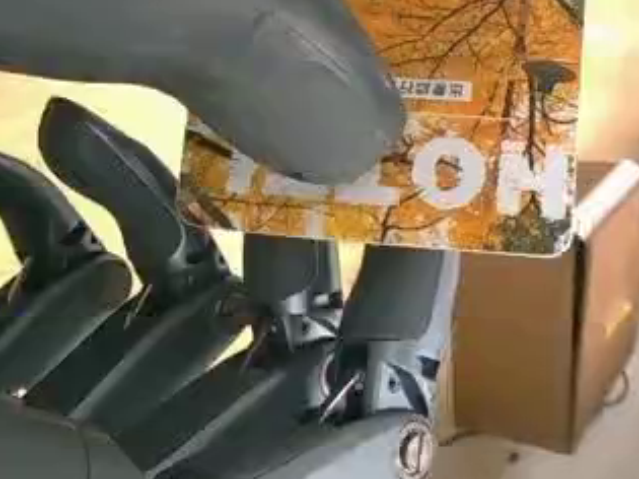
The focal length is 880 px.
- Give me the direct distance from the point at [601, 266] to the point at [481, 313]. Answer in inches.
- 4.5in
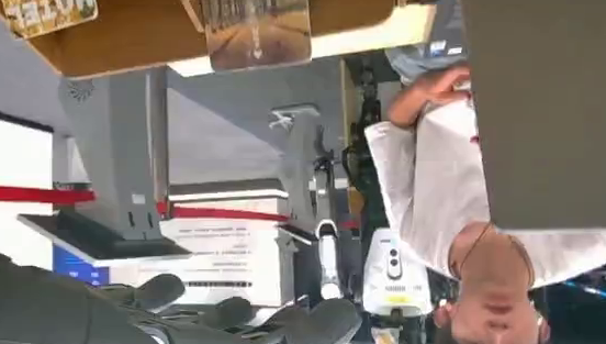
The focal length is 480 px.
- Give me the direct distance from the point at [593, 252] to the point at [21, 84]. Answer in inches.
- 108.5in
